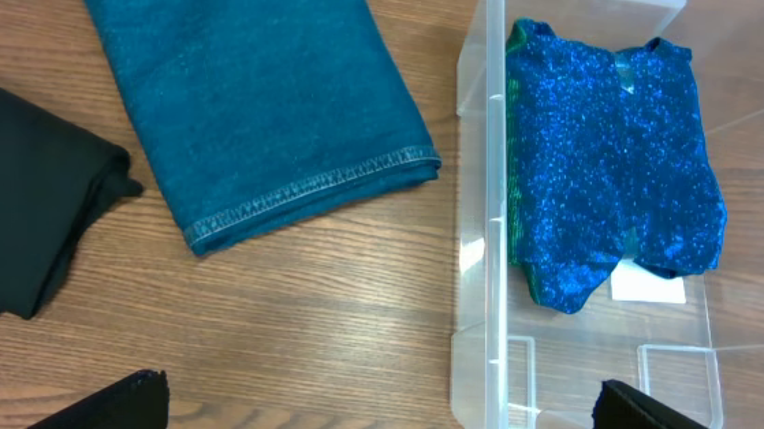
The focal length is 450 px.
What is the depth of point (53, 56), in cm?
38.4
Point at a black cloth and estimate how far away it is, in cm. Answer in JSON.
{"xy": [36, 181], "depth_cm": 31.7}
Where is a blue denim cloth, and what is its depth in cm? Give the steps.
Pixel: (272, 108)
Edge pixels: (136, 131), (380, 39)
Apparent size = √((380 - 136)² + (131 - 39)²) = 261 px
Physical size ≈ 20.8 cm
Depth = focal length × physical size / apparent size = 450 × 20.8 / 261 = 35.9 cm
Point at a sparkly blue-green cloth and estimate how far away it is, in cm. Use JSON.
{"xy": [615, 197], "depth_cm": 39.1}
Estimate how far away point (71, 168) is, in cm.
32.2
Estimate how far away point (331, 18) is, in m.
0.363
